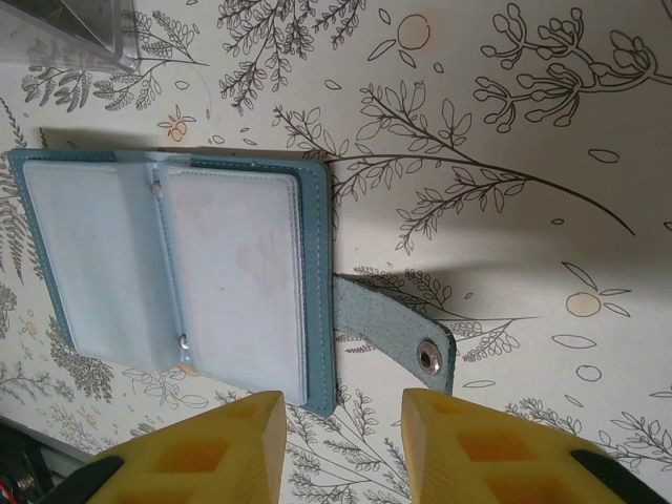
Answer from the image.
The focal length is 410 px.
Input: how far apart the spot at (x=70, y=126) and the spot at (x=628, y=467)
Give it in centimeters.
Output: 25.1 centimeters.
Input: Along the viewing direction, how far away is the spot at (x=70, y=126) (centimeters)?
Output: 18.3 centimeters.
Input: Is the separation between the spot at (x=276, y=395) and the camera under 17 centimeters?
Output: Yes.
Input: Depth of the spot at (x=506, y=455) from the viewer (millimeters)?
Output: 70 millimeters.
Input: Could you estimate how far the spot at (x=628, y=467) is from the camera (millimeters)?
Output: 127 millimeters.
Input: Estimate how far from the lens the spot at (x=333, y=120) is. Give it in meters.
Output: 0.129 meters.
